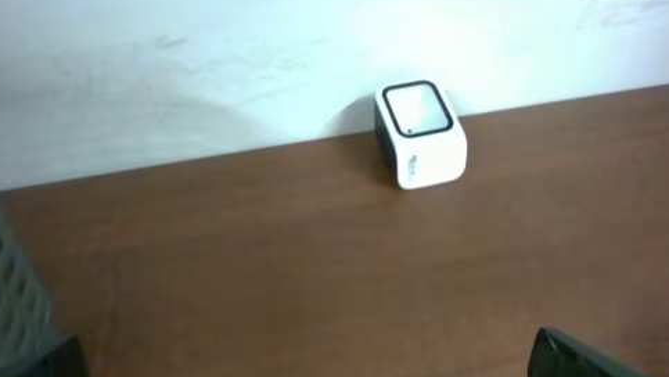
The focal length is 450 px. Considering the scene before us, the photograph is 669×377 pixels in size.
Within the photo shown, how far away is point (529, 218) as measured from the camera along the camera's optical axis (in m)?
0.53

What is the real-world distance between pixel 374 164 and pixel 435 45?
0.18 m

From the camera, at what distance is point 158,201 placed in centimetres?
57.6

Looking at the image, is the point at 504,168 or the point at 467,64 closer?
the point at 504,168

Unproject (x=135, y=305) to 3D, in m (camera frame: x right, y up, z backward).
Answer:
(-0.208, -0.122, -0.456)

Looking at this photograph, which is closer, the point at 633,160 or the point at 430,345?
the point at 430,345

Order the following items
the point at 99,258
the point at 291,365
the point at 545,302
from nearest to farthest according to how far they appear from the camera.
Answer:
1. the point at 291,365
2. the point at 545,302
3. the point at 99,258

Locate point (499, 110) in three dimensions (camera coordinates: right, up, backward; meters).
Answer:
(0.249, 0.118, -0.695)

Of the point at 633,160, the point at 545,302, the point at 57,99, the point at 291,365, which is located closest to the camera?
the point at 291,365

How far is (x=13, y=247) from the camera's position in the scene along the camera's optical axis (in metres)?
0.35

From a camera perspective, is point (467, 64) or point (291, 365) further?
point (467, 64)

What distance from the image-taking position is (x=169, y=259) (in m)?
0.50

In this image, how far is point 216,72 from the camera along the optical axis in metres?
0.57

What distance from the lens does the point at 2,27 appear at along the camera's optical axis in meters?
0.49

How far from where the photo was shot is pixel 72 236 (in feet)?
1.75

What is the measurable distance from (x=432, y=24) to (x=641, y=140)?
32.5 cm

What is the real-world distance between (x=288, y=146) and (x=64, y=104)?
298mm

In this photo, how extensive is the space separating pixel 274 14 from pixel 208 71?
0.365 ft

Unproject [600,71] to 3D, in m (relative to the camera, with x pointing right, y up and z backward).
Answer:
(0.396, 0.175, -0.690)

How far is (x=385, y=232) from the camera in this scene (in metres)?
0.52

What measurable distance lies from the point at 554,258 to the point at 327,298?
24.3 cm

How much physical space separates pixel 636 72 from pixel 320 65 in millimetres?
491

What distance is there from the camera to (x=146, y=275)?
48.6cm
